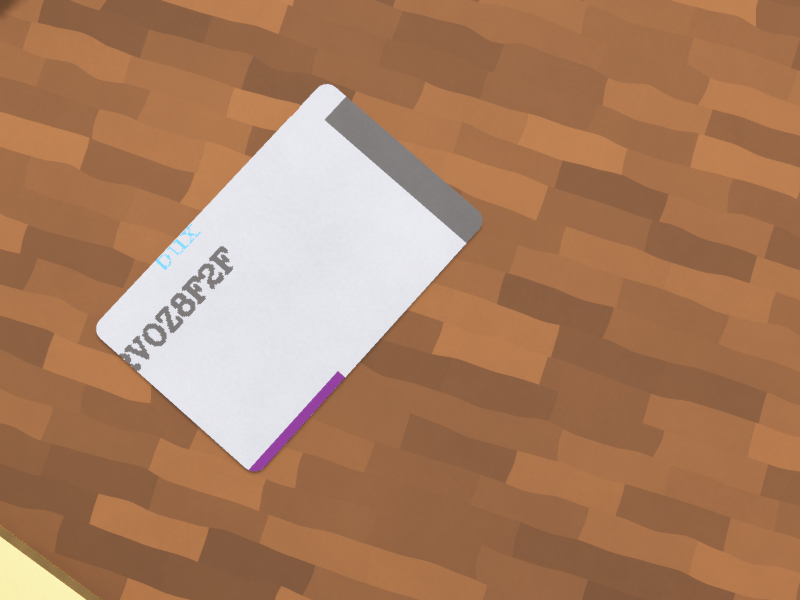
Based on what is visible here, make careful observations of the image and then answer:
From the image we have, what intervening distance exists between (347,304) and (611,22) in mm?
100

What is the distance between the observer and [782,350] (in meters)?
0.499

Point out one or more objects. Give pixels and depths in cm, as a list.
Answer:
- card (289, 277): 49.5 cm

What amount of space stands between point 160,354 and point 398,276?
0.061 meters

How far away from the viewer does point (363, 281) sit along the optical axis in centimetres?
49.6

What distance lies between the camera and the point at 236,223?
19.57 inches

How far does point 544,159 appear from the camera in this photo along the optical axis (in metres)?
0.505

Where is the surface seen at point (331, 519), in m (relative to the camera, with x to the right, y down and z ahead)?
(-0.016, 0.053, 0.485)

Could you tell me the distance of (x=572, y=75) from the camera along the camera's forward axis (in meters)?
0.510

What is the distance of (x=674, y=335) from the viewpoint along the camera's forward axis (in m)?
0.498

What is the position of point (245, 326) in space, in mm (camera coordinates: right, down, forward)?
(-38, 6, 492)

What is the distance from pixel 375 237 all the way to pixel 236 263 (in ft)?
0.115

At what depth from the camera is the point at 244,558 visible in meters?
0.482

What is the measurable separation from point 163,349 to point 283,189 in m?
0.050

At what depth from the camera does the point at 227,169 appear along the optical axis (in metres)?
0.501
